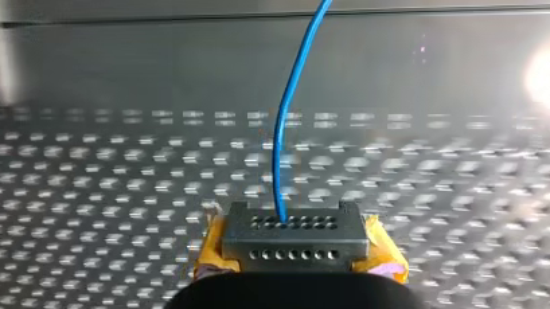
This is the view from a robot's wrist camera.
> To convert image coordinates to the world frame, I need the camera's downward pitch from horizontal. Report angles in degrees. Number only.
71
